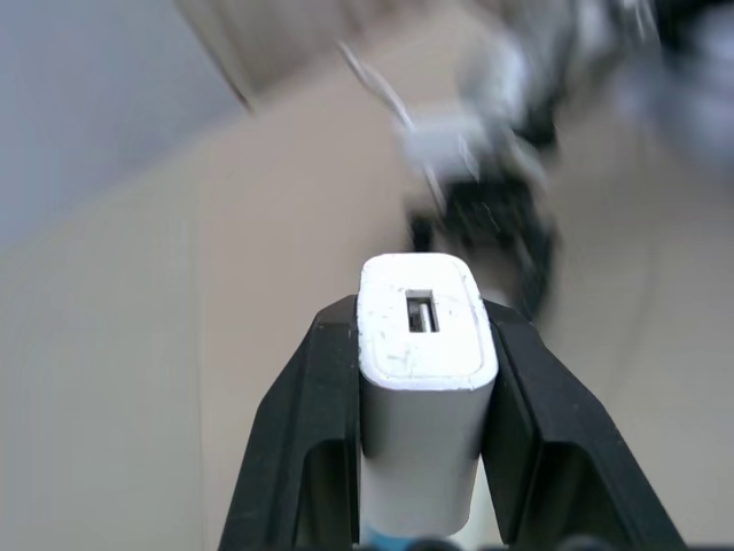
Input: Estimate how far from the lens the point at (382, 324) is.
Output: 8 centimeters
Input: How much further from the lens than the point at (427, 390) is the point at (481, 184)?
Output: 20 centimeters
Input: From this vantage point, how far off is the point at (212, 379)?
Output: 35 centimeters
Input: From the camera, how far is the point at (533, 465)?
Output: 6 centimeters
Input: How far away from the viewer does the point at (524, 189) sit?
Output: 26 centimeters
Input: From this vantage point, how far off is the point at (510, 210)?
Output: 26 centimeters
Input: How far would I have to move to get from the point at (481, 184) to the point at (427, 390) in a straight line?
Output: 22 centimeters
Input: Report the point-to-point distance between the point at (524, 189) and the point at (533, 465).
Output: 22 centimeters
